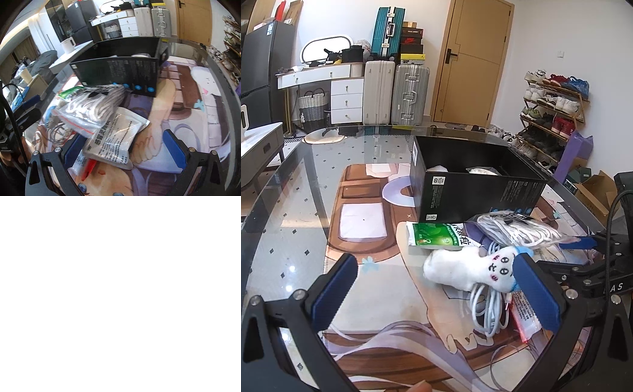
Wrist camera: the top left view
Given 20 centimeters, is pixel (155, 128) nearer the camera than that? yep
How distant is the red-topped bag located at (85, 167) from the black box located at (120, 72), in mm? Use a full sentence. As the crow flies, the black box located at (120, 72) to the red-topped bag located at (85, 167) is 141 millimeters.
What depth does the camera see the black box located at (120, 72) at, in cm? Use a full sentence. The black box located at (120, 72) lies at roughly 13.6 centimeters from the camera.
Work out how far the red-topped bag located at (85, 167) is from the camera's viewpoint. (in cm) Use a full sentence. The red-topped bag located at (85, 167) appears at a camera distance of 8.6 centimeters.
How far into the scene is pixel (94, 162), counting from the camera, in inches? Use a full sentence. The distance from the camera to pixel (94, 162) is 3.8 inches.
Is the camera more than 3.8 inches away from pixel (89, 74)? yep
